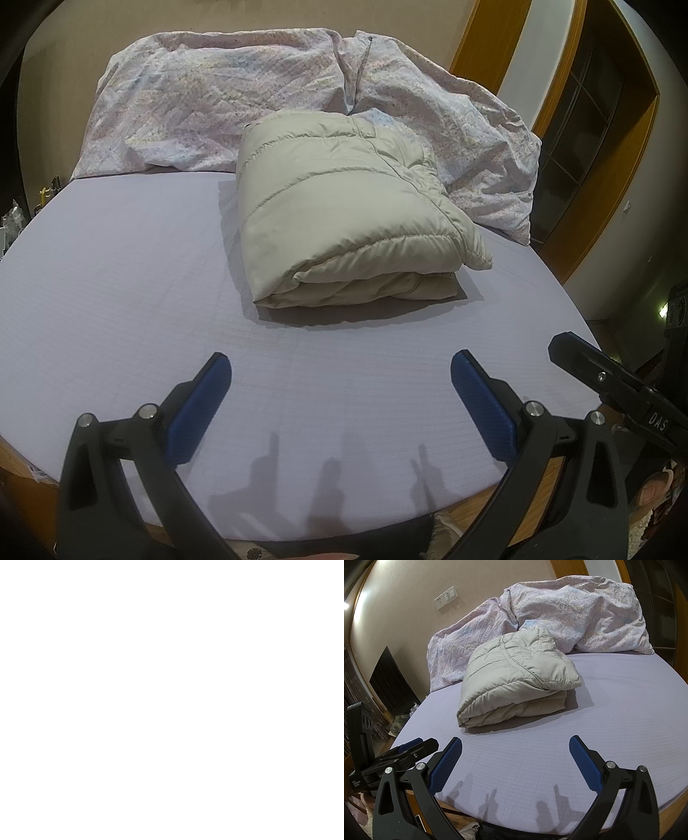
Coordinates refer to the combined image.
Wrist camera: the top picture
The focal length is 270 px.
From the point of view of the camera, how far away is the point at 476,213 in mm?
569

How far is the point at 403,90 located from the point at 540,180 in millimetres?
1171

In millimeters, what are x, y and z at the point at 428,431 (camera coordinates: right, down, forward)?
(74, 131, 194)

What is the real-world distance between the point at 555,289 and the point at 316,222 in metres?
0.64

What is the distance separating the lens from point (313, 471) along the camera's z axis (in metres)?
0.15

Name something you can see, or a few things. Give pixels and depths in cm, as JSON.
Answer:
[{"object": "folded beige puffer jacket", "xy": [344, 207], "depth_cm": 22.0}, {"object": "lavender bed sheet", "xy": [129, 280], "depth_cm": 20.7}, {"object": "rumpled floral duvet", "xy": [214, 99], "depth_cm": 34.7}]

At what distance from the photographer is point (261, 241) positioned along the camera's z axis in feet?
0.75

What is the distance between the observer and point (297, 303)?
0.781 feet

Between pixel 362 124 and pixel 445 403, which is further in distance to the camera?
pixel 362 124

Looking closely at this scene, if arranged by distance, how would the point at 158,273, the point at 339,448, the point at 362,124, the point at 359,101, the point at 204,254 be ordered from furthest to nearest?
the point at 359,101
the point at 362,124
the point at 204,254
the point at 158,273
the point at 339,448

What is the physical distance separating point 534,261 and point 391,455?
65.6 centimetres

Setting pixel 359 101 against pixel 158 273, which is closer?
pixel 158 273

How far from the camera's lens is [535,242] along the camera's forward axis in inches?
56.09

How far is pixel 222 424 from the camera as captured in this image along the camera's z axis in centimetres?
15.5

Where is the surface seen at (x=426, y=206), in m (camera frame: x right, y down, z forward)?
(0.084, -0.075, 0.251)

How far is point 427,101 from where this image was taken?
17.06 inches

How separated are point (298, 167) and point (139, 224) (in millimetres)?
228

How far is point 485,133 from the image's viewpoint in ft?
1.54
